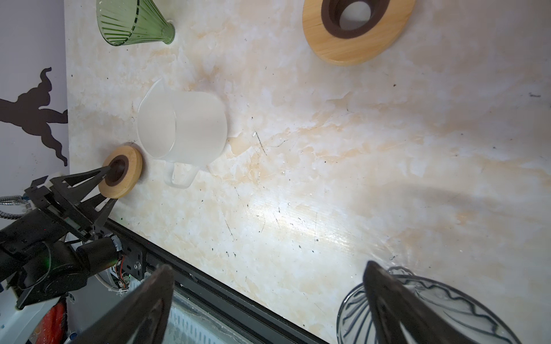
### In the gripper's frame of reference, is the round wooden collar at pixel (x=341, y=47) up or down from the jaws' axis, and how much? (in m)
0.098 m up

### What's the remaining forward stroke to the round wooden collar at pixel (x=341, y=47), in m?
0.156 m

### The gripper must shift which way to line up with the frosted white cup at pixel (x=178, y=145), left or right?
Left

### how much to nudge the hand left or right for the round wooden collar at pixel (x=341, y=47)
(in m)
0.076 m right

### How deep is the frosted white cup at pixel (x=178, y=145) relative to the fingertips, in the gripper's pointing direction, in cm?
15.5 cm

